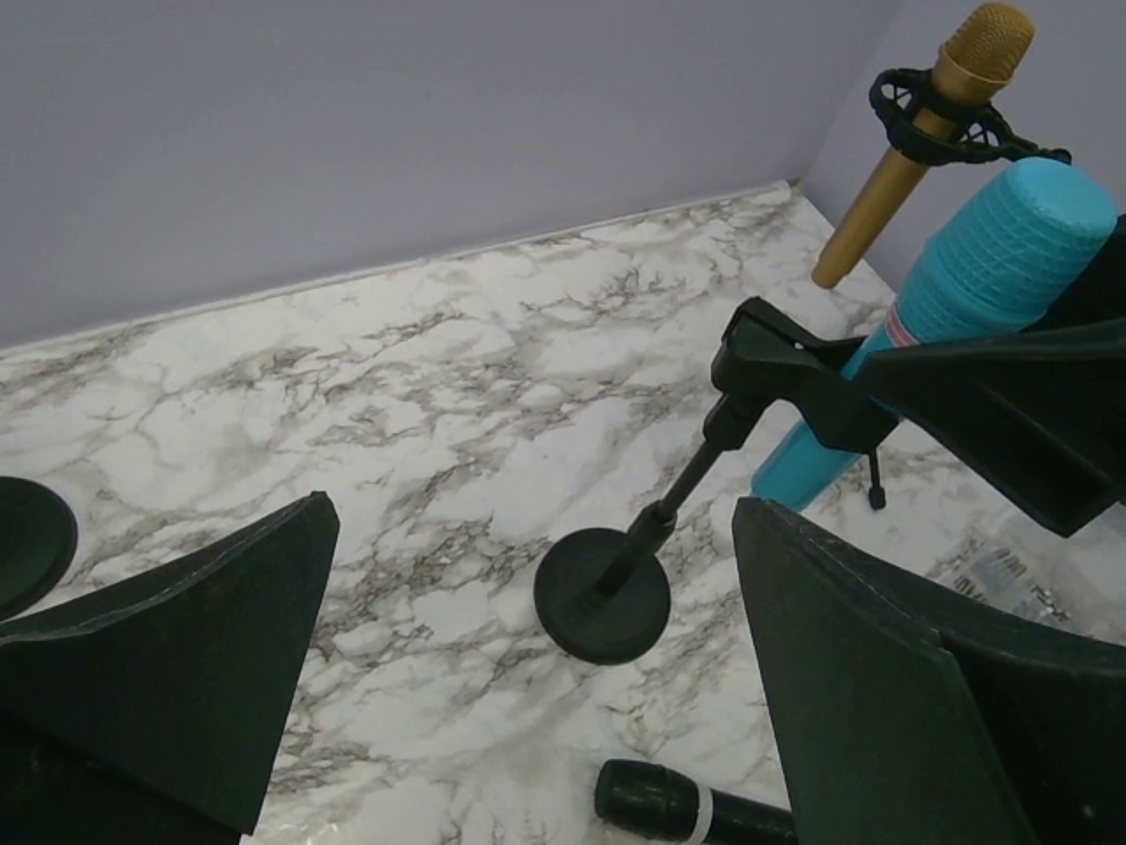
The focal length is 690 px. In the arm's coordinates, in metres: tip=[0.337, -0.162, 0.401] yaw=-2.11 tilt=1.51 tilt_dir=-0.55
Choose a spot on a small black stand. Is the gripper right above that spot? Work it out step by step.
Small black stand: pixel (604, 602)
Spot straight below the gripper: (433, 796)
Error right in the picture: about 0.114 m
Error up in the picture: about 0.135 m
Picture right, in the arm's axes = (cos(yaw), sin(yaw)) = (cos(-2.11), sin(-2.11)) = (-0.513, -0.858)
Picture up, in the arm's axes = (-sin(yaw), cos(yaw)) = (0.858, -0.513)
Move = error right * picture right + error up * picture up = 0.114 * (-0.513, -0.858) + 0.135 * (0.858, -0.513) = (0.057, -0.167) m
New position = tip + move = (0.337, -0.162) + (0.057, -0.167) = (0.394, -0.329) m
Length of the move = sqrt(0.057^2 + (-0.167)^2) = 0.176 m
Lined up (within 0.02 m)? 0.176 >= 0.02, so no
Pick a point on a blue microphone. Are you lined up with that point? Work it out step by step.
Blue microphone: pixel (991, 271)
Spot straight below the gripper: (433, 796)
Error right in the picture: about 0.143 m
Error up in the picture: about 0.100 m
Picture right, in the arm's axes = (cos(yaw), sin(yaw)) = (cos(-2.11), sin(-2.11)) = (-0.513, -0.858)
Picture up, in the arm's axes = (-sin(yaw), cos(yaw)) = (0.858, -0.513)
Move = error right * picture right + error up * picture up = 0.143 * (-0.513, -0.858) + 0.100 * (0.858, -0.513) = (0.012, -0.174) m
New position = tip + move = (0.337, -0.162) + (0.012, -0.174) = (0.349, -0.336) m
Length of the move = sqrt(0.012^2 + (-0.174)^2) = 0.174 m
Lined up (within 0.02 m)? 0.174 >= 0.02, so no
